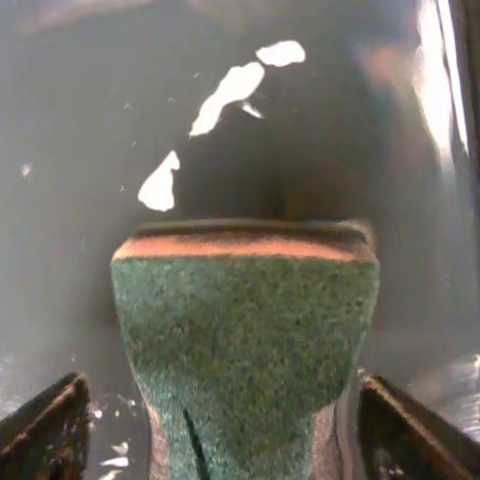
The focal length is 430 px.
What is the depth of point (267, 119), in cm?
10.4
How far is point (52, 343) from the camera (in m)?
0.12
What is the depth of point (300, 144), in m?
0.10
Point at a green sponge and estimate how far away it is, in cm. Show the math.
Location: (246, 294)
Endpoints: (127, 350), (356, 350)
Apparent size = 356 − 127 = 229 px
True size ≈ 4.5 cm
Depth = focal length × true size ÷ apparent size = 430 × 4.5 ÷ 229 = 8.4 cm
